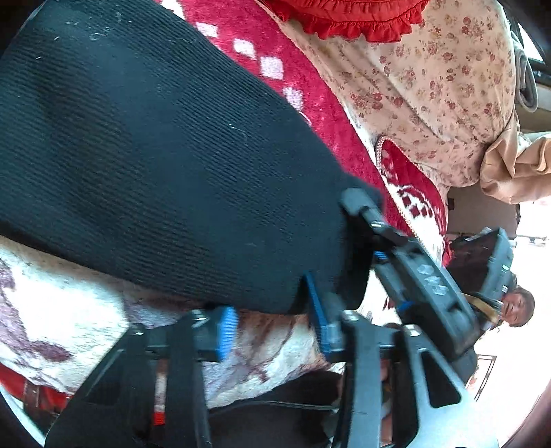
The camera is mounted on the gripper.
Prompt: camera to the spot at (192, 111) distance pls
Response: 0.075 meters, roughly.

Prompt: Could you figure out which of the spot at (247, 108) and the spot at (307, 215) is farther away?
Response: Looks like the spot at (307, 215).

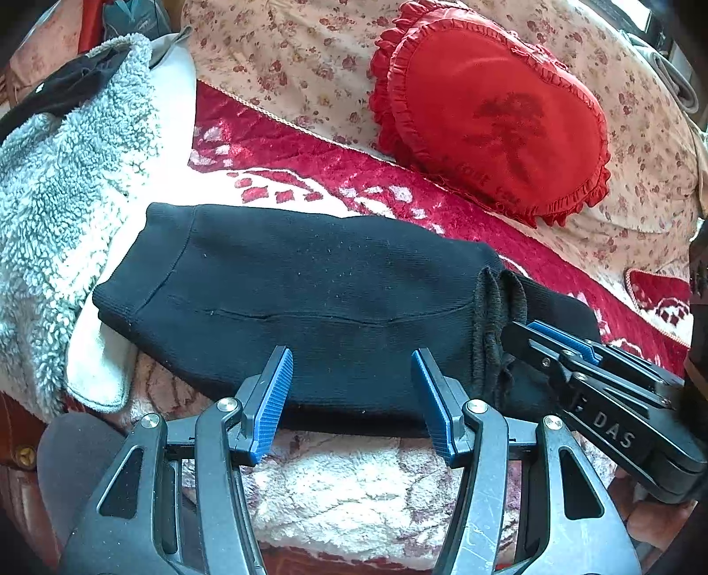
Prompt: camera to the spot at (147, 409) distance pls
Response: 0.139 meters, roughly.

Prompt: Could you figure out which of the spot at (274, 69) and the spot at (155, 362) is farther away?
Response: Looks like the spot at (274, 69).

